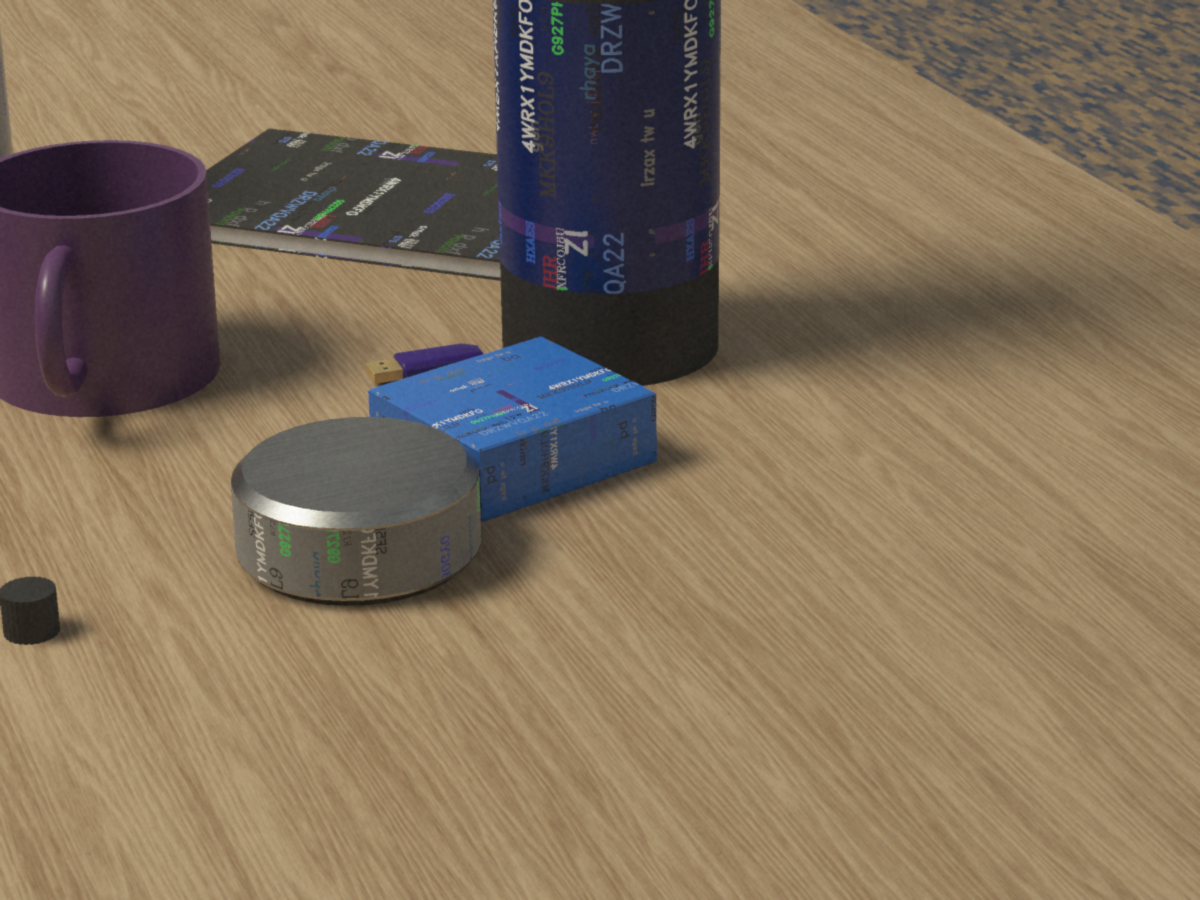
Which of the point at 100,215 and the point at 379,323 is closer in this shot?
the point at 100,215

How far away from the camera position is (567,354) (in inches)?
42.44

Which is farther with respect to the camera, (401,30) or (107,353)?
(401,30)

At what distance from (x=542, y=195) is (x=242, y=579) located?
0.21m

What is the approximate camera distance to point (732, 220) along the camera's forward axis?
129.1 cm

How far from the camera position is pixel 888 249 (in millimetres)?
1256

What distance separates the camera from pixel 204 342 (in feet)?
3.67

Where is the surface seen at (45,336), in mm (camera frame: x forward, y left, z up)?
(1047, 204, 42)

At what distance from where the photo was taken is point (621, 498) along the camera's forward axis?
1030mm

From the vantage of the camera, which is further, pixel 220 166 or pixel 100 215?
pixel 220 166

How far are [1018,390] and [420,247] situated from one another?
279 mm

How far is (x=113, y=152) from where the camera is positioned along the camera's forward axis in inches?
45.21

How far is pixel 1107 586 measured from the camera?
0.96 metres

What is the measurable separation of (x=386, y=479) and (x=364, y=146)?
0.43m

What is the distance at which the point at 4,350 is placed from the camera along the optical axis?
1.10 metres

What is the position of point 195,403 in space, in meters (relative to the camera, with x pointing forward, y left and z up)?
(1.111, 0.158, 0.018)

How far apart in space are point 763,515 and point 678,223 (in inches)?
5.61

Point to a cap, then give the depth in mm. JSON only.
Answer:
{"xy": [29, 610], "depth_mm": 930}

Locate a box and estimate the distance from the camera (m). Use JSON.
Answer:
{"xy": [531, 420], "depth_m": 1.023}
